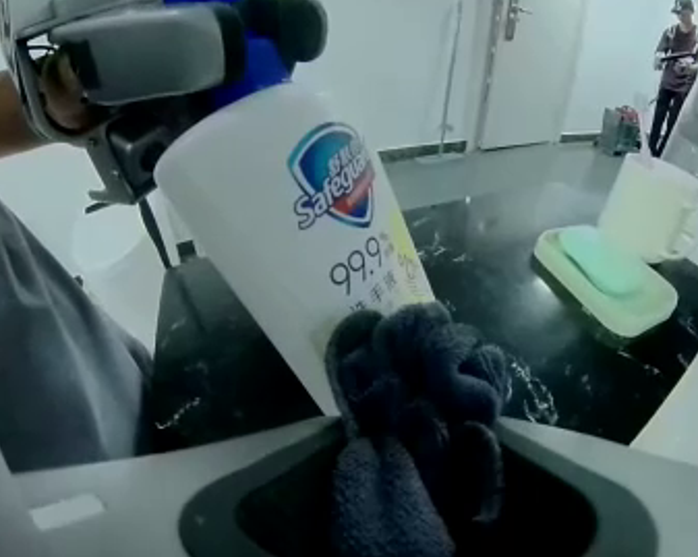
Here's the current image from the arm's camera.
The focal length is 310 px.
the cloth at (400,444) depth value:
0.09 metres.
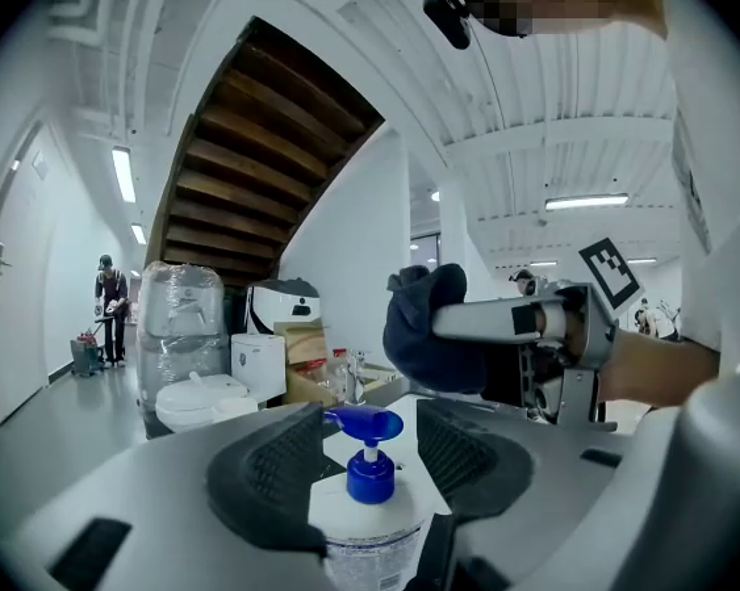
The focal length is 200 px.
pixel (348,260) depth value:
1.60 metres.
